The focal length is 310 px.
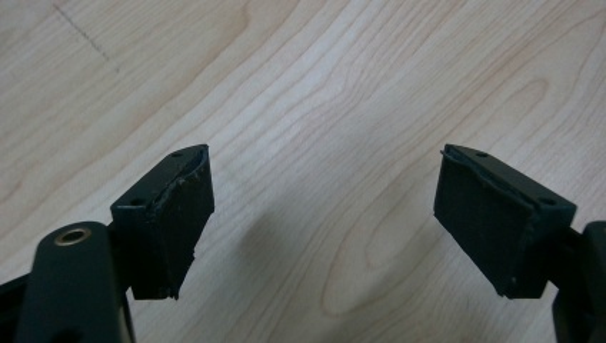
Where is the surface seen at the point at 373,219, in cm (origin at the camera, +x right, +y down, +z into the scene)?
(2.6, 1.7, 11.3)

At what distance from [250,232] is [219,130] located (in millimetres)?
47

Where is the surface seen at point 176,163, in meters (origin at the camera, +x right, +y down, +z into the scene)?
(-0.034, -0.002, 0.084)

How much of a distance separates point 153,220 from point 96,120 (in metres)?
0.107

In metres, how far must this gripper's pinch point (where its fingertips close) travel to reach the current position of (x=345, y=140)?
0.023

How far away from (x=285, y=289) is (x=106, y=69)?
139 millimetres

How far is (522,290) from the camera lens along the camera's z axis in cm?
6.9

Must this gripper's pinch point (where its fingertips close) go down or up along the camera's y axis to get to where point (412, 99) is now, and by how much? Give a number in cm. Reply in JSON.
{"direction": "up", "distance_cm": 2.6}

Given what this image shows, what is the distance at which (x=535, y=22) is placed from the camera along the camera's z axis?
136 millimetres

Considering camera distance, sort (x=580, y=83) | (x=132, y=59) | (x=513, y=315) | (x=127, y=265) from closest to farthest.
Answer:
(x=127, y=265) → (x=513, y=315) → (x=580, y=83) → (x=132, y=59)

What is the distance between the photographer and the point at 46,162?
138mm

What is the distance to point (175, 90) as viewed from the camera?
0.145 meters

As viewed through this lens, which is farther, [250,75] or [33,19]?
[33,19]

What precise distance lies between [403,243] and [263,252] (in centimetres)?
5.0

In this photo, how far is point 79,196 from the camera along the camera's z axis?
5.11 inches

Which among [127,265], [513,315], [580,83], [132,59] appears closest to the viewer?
[127,265]

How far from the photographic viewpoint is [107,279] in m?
0.055

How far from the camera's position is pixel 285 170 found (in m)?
0.124

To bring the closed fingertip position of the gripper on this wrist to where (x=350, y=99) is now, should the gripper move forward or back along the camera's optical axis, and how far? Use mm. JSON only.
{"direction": "forward", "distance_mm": 25}

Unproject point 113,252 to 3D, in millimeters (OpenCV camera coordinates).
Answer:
(-39, 17, 64)

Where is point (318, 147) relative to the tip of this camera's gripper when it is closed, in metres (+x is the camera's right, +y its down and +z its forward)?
(0.001, -0.005, 0.018)

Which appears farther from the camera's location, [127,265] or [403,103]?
[403,103]

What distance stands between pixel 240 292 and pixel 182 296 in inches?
0.85

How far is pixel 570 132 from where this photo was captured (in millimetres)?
116

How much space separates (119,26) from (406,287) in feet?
0.617

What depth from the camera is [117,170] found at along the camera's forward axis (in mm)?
132

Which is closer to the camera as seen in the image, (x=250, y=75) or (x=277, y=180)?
(x=277, y=180)
